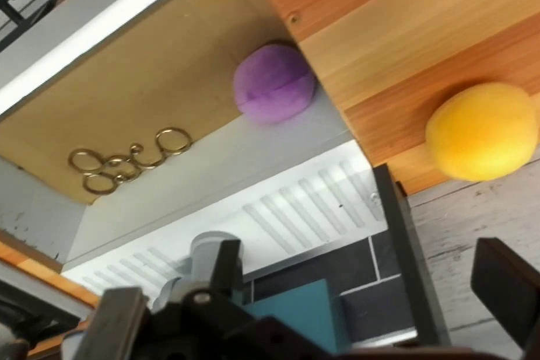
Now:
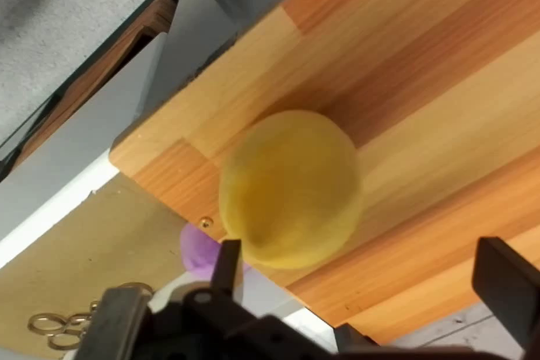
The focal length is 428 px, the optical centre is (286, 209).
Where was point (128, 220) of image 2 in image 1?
[183, 54]
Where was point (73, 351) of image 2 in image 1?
[103, 197]
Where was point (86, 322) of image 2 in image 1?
[123, 165]
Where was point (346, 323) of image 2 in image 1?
[384, 164]
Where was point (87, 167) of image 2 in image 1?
out of view
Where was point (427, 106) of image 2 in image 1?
out of view
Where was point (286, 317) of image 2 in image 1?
[333, 149]
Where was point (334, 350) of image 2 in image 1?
[369, 191]
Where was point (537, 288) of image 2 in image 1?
on the gripper
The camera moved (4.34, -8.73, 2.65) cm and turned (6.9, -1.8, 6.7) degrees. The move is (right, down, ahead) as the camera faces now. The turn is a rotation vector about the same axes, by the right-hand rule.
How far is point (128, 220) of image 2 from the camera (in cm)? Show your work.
Match in image 1: (183, 54)
Lens distortion: small
With the camera's turn undone = (183, 54) rotated by (-6.9, 1.8, -6.7) degrees = (187, 123)
Shift in y = 123 - 220 = -97 px
Pixels from centre = 123 - 209 = -86 px
Depth = (focal length * move down - pixels from centre * move ahead) / shift = (428 * (-8.73) - (-86) * 2.65) / (-97) = (-3736.44 - (-227.9)) / (-97) = -3508.54 / (-97) = 36.2 cm
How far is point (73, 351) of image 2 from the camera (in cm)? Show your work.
Match in image 1: (103, 197)
Lens distortion: small
With the camera's turn undone = (103, 197) rotated by (-6.9, 1.8, -6.7) degrees = (120, 269)
Shift in y = 269 - 351 = -82 px
Pixels from centre = 269 - 209 = 60 px
Depth = (focal length * move down - pixels from centre * move ahead) / shift = (428 * (-8.73) - 60 * 2.65) / (-82) = (-3736.44 - 159) / (-82) = -3895.44 / (-82) = 47.5 cm
